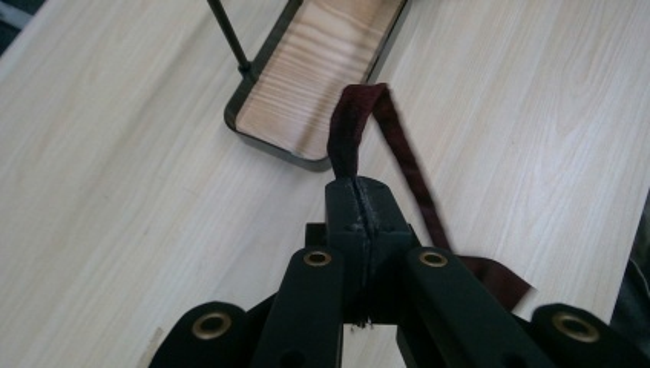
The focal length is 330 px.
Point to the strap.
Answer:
(348,134)

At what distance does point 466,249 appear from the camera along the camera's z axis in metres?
0.251

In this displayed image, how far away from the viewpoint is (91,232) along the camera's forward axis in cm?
28.6

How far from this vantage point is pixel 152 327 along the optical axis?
0.260 meters

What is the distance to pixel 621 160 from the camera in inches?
10.06

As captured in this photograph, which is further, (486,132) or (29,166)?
(29,166)

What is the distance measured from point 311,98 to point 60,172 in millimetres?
242

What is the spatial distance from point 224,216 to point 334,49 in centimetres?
17.6

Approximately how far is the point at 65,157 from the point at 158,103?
0.100m

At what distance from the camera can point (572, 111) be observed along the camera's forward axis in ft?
0.888

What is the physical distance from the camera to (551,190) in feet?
0.839

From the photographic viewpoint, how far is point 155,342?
0.257 metres

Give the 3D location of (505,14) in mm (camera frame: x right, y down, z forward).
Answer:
(165, -155, 302)

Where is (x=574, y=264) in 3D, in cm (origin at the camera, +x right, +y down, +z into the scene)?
(18.1, 5.8, 24.0)

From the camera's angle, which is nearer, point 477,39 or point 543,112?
point 543,112

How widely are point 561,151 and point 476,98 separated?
0.257 ft

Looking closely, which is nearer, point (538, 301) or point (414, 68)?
point (538, 301)

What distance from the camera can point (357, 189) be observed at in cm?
11.8
